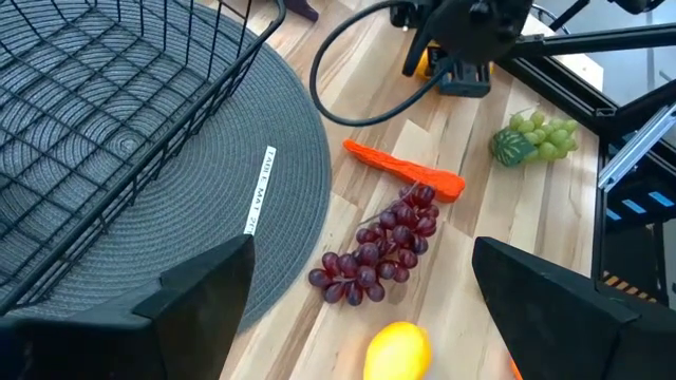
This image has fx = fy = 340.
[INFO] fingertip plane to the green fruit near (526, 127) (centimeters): 35
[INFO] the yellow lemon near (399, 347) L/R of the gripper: right
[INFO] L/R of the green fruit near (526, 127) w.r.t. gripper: right
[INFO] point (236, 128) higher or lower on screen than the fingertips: higher
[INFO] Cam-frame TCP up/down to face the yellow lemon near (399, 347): down
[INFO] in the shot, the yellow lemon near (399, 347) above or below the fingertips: below
